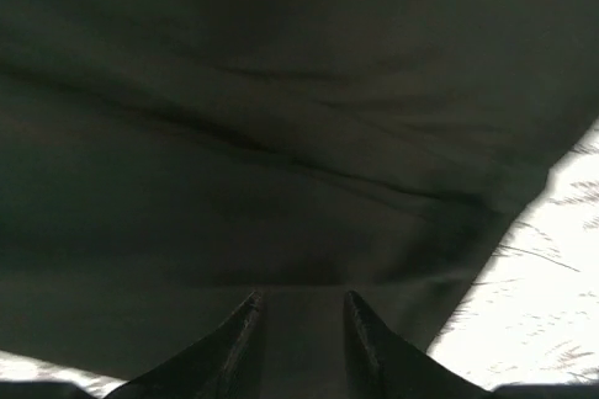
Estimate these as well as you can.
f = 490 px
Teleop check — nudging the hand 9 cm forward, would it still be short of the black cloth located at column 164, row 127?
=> no
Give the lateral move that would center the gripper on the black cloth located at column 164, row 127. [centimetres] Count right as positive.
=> -4.4
